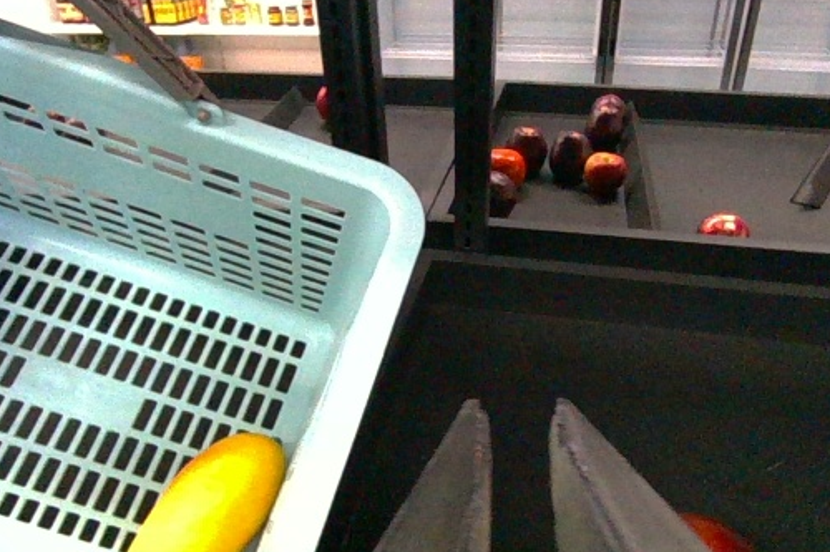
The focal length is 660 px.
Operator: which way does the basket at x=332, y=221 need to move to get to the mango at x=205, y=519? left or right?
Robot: left
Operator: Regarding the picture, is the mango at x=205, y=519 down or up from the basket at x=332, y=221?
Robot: down
